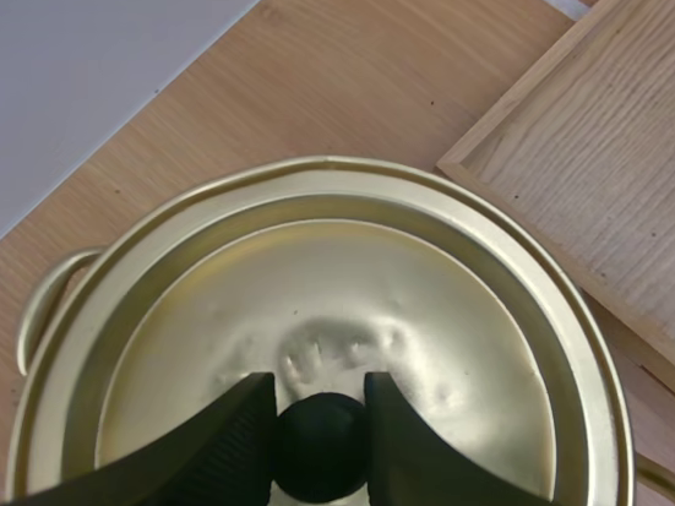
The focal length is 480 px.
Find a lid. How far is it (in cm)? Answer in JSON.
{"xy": [338, 287], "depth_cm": 14.9}
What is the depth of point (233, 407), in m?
0.100
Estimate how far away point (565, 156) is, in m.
0.231
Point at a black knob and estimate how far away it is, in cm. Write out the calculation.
Pixel: (324, 449)
Opposite edges: (320, 393), (320, 502)
Size in pixels = 502 - 393 = 109 px
Real size ≈ 2.6 cm
Distance from the camera = focal length · real size / size in pixels = 480 · 2.6 / 109 = 11.4 cm
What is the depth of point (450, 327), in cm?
14.7
